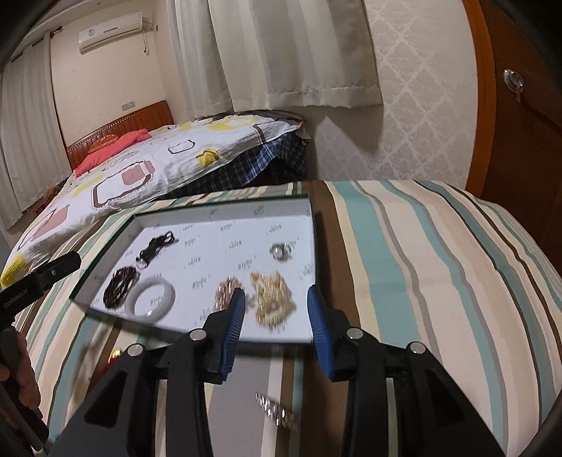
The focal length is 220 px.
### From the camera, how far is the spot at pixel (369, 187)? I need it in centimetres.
39.5 centimetres.

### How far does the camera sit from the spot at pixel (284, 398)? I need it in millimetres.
132 millimetres.

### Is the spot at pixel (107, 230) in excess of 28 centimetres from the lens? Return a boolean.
True

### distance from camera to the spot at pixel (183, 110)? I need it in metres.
1.911 metres.

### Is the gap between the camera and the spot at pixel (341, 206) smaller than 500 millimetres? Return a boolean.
True

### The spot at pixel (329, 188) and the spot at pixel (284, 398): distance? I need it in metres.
0.349 metres.

